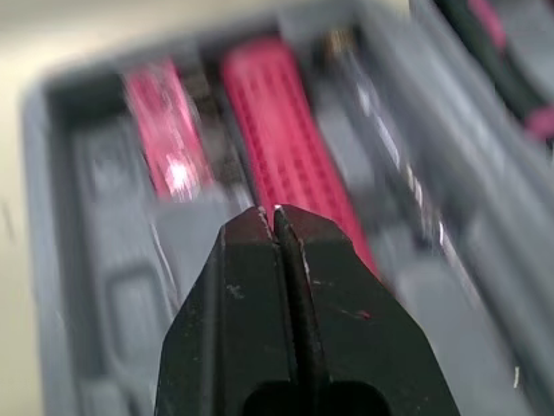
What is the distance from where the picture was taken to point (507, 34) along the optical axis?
0.568 feet

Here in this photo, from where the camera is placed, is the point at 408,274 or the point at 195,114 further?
the point at 195,114

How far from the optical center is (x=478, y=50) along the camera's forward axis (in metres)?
0.17

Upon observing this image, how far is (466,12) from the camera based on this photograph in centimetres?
17.2

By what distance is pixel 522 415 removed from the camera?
0.12 m

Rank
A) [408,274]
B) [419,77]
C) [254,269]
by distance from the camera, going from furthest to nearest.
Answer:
1. [419,77]
2. [408,274]
3. [254,269]

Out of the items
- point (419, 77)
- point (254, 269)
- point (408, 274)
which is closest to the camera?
point (254, 269)

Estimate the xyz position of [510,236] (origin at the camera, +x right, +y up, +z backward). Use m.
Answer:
(0.056, -0.007, -0.134)

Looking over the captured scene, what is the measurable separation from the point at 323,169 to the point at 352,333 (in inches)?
3.27

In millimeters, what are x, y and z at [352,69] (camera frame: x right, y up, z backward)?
(23, 44, -169)

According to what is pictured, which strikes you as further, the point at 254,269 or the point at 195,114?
the point at 195,114

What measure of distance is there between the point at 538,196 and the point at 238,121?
8.4cm

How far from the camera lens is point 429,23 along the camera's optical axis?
172 millimetres

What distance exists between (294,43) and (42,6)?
0.12m

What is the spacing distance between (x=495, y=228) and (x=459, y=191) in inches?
0.53

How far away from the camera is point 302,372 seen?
62 mm

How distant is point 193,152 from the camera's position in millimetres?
152

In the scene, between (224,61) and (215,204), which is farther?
(224,61)

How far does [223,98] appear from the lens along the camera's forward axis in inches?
6.60

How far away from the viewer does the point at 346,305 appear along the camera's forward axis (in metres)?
0.07

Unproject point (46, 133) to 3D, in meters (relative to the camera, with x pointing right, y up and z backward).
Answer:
(-0.071, 0.023, -0.155)

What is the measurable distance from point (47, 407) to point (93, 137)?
8.7 centimetres

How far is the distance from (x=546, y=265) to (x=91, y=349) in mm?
112
